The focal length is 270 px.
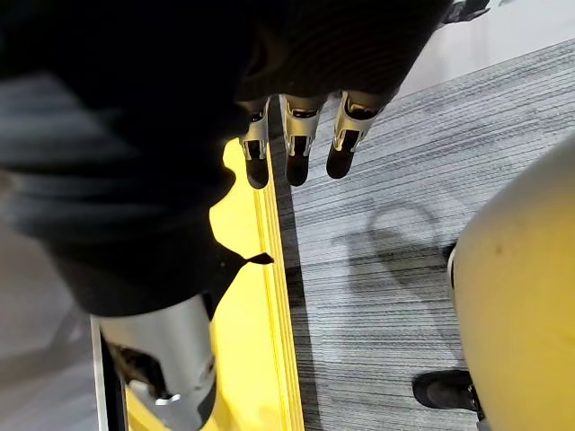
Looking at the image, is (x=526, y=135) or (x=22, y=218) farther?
(x=526, y=135)

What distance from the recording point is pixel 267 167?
167 mm

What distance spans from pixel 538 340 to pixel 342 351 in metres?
0.525

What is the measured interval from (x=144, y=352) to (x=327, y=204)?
1.948 feet

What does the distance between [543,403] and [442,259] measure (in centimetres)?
43.7

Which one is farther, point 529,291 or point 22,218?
point 529,291

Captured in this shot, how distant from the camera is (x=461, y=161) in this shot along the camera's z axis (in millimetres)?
507

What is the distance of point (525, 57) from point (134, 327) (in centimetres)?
69.0

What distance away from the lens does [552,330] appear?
11.8cm

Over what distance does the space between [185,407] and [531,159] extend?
2.027ft

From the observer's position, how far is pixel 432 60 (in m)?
0.445

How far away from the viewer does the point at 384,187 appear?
573 millimetres

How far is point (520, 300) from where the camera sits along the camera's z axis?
0.135 metres

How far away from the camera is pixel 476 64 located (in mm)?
467

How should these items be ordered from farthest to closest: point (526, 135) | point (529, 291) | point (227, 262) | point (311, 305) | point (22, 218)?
point (311, 305) > point (526, 135) > point (529, 291) > point (227, 262) > point (22, 218)

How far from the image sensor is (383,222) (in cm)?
57.0

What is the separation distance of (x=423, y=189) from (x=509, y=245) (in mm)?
427

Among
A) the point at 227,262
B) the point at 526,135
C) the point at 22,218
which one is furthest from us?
the point at 526,135

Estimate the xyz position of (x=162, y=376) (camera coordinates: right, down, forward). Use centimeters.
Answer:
(-3.1, 4.0, 7.1)

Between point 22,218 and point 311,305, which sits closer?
point 22,218

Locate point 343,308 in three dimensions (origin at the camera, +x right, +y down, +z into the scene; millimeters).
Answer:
(142, 182, 602)

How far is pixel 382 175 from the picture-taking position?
1.892ft

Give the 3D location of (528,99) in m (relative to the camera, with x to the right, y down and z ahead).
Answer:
(0.436, -0.225, 0.461)
